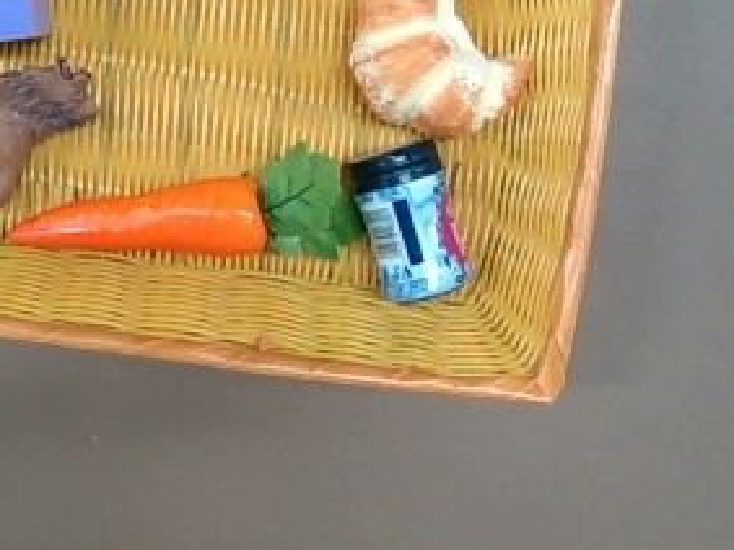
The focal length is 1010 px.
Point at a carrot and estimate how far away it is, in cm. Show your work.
Location: (203, 216)
Endpoints: (42, 215), (263, 215)
Span in the image = 263 - 42 = 221 px
Real span ~ 12.2 cm
Distance = focal length * real span / span in the image = 1010 * 12.2 / 221 = 55.8 cm
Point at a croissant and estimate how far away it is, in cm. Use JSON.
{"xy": [424, 73], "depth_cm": 49.8}
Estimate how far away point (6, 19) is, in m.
0.483
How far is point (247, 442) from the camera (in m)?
0.575
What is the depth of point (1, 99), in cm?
52.1
